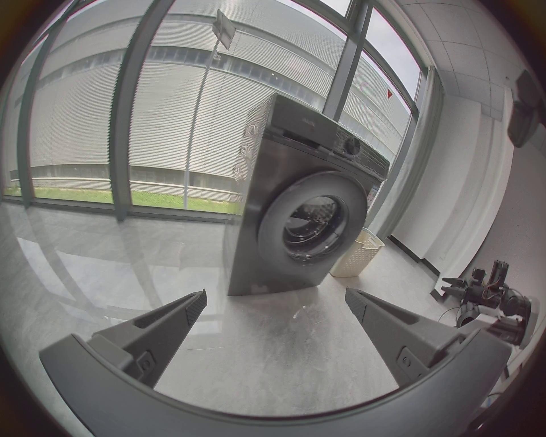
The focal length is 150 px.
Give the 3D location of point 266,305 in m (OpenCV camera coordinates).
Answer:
(-0.027, 0.453, 0.693)

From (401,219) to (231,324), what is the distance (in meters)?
2.821

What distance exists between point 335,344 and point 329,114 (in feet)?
5.012

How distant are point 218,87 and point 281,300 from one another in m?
1.372

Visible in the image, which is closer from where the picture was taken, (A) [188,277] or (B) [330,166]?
(B) [330,166]

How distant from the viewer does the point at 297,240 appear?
693 millimetres

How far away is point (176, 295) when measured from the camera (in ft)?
1.881

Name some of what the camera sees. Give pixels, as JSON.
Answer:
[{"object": "washing machine", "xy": [307, 199]}, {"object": "white wall", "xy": [455, 194]}]

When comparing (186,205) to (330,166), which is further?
(186,205)

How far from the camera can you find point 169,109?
0.701 meters

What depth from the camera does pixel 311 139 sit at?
0.369 metres

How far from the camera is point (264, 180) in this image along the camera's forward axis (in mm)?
409

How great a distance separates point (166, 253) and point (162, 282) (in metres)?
0.212

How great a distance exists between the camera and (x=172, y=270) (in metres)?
0.680

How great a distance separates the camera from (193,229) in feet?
3.367

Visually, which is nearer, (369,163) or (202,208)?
(369,163)

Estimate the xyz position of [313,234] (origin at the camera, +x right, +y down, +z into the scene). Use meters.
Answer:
(0.204, 0.078, 0.707)

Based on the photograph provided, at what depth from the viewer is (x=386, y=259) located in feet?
4.990
